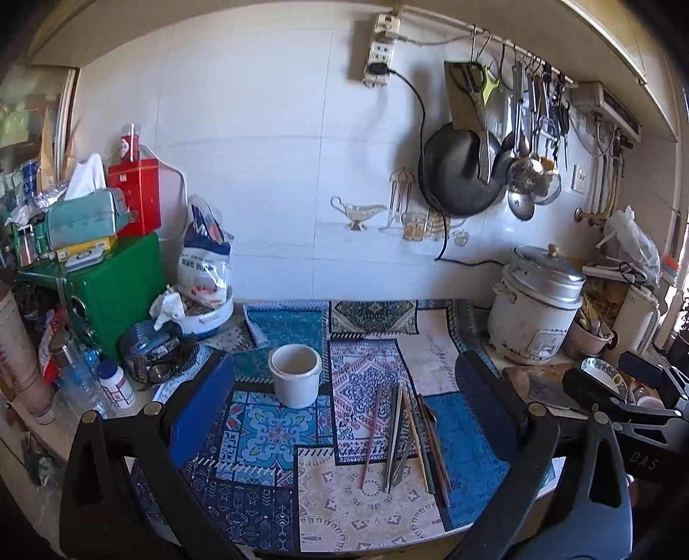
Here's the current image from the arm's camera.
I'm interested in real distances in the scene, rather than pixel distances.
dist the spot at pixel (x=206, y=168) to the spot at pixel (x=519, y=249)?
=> Straight-line distance, the spot at pixel (x=206, y=168) to the spot at pixel (x=519, y=249): 813 millimeters.
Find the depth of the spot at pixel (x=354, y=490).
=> The spot at pixel (x=354, y=490) sits 301 millimeters from the camera.
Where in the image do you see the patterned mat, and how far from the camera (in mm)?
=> (x=267, y=431), 382 millimeters
